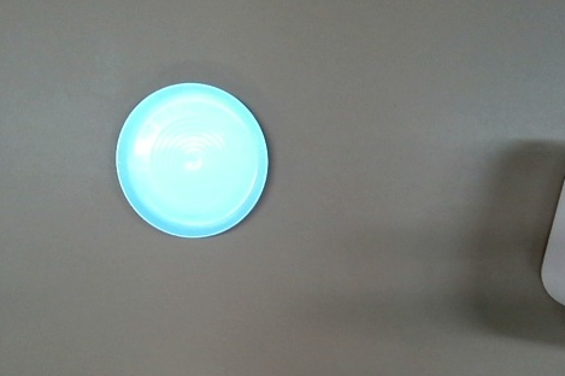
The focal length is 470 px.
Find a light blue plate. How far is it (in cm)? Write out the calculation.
Pixel: (192, 156)
Opposite edges: (192, 83), (192, 236)
Size in the image = 236 - 83 = 153 px
Physical size ≈ 18.5 cm
Depth = focal length · physical size / size in the image = 470 · 18.5 / 153 = 56.8 cm
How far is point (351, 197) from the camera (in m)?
0.588
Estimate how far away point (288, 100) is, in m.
0.571
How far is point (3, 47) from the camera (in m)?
0.566
